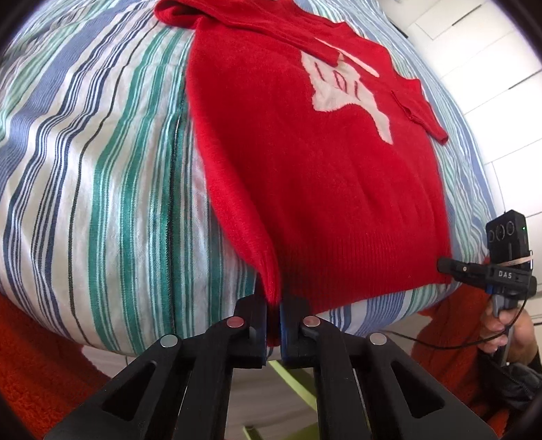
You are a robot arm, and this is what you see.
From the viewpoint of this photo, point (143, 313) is 8.5 centimetres away.
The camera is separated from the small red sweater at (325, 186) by 13.5 centimetres.
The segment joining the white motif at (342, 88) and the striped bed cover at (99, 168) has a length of 23.6 centimetres.
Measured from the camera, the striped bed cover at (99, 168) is 8.7 centimetres away.
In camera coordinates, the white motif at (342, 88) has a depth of 19.7 centimetres.
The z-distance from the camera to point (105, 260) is 8.0 centimetres.
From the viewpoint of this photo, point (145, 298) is 8.6 centimetres away.
